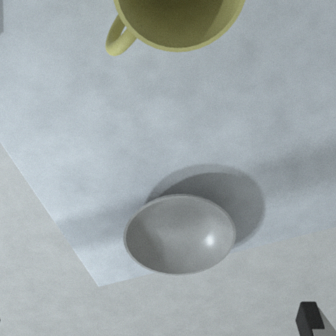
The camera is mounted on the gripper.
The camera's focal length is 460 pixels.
1. Which of the two, the surface at (151,129) or the bowl located at (179,234), is further from the camera? Reply in plain English.
Between the bowl located at (179,234) and the surface at (151,129), the one that lies farther from the camera is the bowl located at (179,234).
2. What is the distance between the camera and the surface at (149,267)? (Unit: inches) Round it. Reply in plain English.
The estimated depth of the surface at (149,267) from the camera is 22 inches.
3. For this image, determine the depth of the surface at (322,52). (Unit: inches) Round it. Reply in plain English.
The surface at (322,52) sits 17 inches from the camera.
4. How far is the surface at (321,122) away from the bowl located at (179,234)? (Unit: inches) Round it. Reply in plain English.
The estimated distance from the bowl located at (179,234) to the surface at (321,122) is 8 inches.
5. At what distance from the camera does the surface at (321,122) appear? (Unit: inches) Round it. Reply in plain English.
The estimated depth of the surface at (321,122) from the camera is 19 inches.
